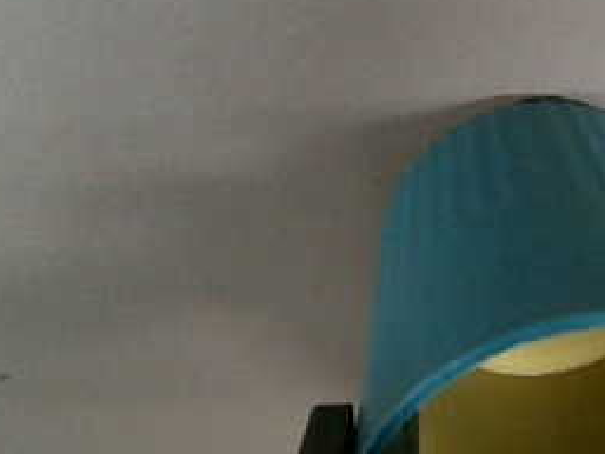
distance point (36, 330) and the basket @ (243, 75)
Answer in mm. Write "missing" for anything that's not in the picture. missing
how far between point (500, 74) and point (417, 189)
Answer in mm. About 34 mm.
is point (471, 215) nearer to camera compared to point (156, 408)
Yes or no? Yes.
